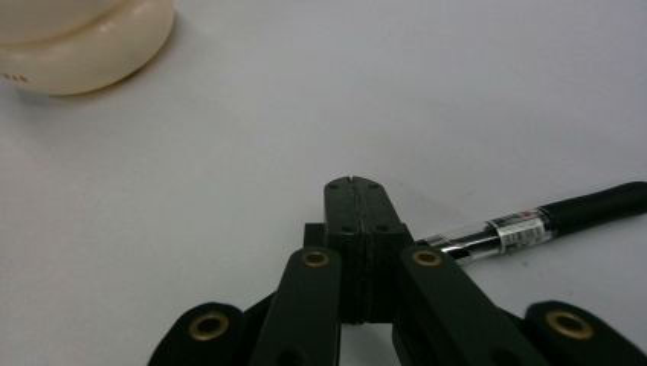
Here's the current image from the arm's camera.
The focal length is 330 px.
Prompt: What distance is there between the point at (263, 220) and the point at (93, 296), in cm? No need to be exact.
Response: approx. 7 centimetres

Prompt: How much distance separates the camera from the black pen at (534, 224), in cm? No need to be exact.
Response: approx. 11 centimetres

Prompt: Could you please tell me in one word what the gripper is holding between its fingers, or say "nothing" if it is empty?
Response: Nothing

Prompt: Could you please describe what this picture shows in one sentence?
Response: A closed black robot gripper is seen over a plain white surface, with a black and clear pen lying to its right and part of a rounded cream-coloured object in the top left corner.

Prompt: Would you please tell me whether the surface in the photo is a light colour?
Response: Yes, it is whitish.

